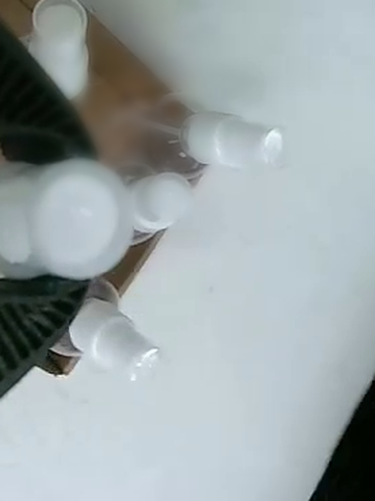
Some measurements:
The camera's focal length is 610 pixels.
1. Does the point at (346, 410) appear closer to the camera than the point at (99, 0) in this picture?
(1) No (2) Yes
(1) No
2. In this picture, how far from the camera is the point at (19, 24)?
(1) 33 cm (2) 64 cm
(1) 33 cm
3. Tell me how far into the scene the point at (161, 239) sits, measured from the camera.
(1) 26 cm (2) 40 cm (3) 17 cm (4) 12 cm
(2) 40 cm
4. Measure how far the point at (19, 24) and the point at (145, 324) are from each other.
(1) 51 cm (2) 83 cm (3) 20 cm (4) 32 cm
(3) 20 cm
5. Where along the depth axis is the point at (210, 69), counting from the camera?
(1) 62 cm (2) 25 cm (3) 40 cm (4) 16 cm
(3) 40 cm
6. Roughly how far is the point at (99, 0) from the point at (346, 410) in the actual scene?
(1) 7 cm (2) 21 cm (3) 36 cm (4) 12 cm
(3) 36 cm
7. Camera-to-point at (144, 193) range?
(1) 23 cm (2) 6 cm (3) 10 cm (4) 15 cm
(1) 23 cm
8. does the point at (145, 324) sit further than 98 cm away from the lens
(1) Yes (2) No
(2) No
